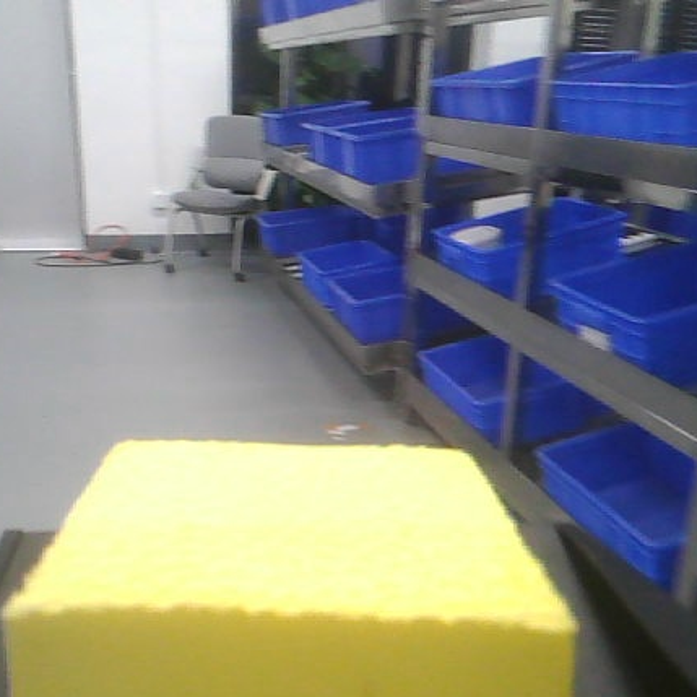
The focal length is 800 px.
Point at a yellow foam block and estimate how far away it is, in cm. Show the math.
Pixel: (290, 603)
Edges: (5, 610), (567, 610)
Span in pixels = 567 - 5 = 562 px
Real span ~ 4.9 cm
Depth = focal length * real span / span in pixels = 800 * 4.9 / 562 = 7.0 cm
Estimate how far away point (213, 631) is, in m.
0.070
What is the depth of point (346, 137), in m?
2.744
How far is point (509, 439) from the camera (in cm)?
207.9
